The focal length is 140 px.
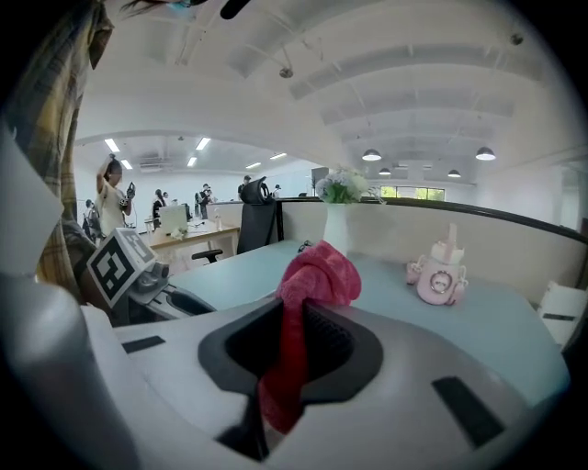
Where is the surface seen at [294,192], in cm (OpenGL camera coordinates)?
(-0.9, 149.4, -514.5)

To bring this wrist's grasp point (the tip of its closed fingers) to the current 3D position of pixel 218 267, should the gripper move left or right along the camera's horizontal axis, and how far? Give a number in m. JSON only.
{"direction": "left", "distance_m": 0.301}

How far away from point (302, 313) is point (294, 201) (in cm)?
74.6

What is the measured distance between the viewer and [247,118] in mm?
2115

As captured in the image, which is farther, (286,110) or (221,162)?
(221,162)

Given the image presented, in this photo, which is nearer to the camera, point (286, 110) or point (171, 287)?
point (171, 287)

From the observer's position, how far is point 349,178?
37.3 centimetres

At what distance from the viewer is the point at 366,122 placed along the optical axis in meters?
2.98

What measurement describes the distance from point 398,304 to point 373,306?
0.231 feet

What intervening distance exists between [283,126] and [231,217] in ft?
8.73

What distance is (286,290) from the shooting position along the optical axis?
0.335 ft

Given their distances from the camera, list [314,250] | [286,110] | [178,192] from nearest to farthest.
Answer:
[314,250], [286,110], [178,192]

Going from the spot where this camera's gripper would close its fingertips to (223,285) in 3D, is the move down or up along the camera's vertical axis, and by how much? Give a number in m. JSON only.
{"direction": "down", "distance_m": 0.117}

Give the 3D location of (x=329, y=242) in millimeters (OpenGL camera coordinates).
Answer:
(125, -41, -487)

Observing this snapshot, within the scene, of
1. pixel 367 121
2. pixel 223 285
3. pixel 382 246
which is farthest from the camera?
pixel 367 121

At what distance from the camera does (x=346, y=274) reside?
0.11 metres

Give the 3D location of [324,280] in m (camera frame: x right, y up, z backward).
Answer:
(0.024, -0.040, -0.107)

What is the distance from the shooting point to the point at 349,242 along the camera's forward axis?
0.62m

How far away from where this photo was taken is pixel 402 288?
13.23 inches

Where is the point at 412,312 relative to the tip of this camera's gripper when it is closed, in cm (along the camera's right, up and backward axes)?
(29.1, -14.4, -13.9)

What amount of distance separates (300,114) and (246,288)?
157.85 inches

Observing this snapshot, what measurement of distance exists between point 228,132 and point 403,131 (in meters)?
4.40

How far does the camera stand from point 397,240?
0.48m

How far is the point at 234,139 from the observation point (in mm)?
2141

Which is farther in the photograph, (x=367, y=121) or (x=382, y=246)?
(x=367, y=121)

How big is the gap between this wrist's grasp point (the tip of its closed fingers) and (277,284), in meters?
0.32

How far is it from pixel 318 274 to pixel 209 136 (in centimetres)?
276.5
